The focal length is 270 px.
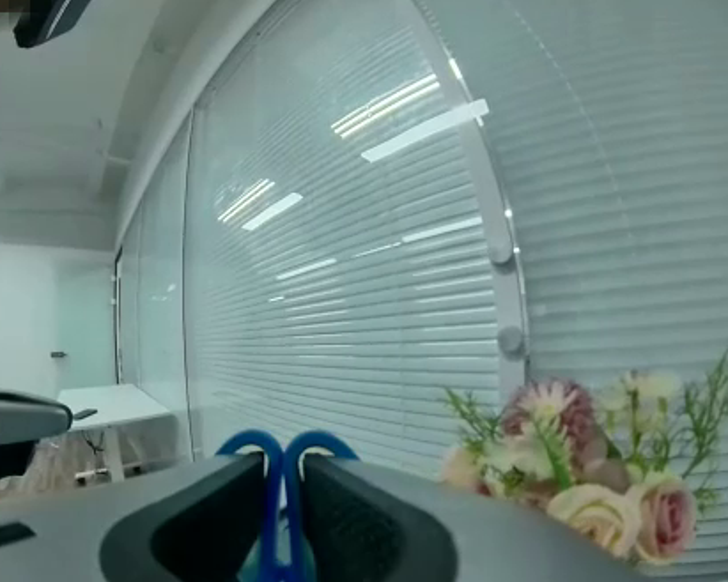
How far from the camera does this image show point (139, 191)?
1765 mm

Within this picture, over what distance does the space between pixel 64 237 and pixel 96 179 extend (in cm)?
93.2

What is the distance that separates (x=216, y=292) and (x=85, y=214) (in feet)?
12.685

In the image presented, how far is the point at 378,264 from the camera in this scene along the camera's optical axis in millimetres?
484

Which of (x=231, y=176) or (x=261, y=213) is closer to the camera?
(x=261, y=213)

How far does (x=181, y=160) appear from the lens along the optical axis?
1.125 metres

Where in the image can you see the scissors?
(282, 533)

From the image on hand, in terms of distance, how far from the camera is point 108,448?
0.785 m

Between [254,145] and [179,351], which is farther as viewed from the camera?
[179,351]

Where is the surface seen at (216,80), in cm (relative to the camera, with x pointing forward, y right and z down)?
(99.5, -62.8, -105.0)

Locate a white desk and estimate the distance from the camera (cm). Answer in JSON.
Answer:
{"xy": [117, 409], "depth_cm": 92.1}

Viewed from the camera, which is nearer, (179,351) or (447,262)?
(447,262)

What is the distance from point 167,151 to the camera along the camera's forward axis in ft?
4.411

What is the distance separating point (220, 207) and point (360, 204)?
1.918 feet

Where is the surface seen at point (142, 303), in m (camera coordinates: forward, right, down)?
(1.426, -1.501, 0.054)

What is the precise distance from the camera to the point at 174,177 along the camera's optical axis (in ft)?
3.859

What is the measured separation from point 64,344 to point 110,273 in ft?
3.834

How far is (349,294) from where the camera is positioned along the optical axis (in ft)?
1.678

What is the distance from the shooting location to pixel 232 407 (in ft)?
2.312
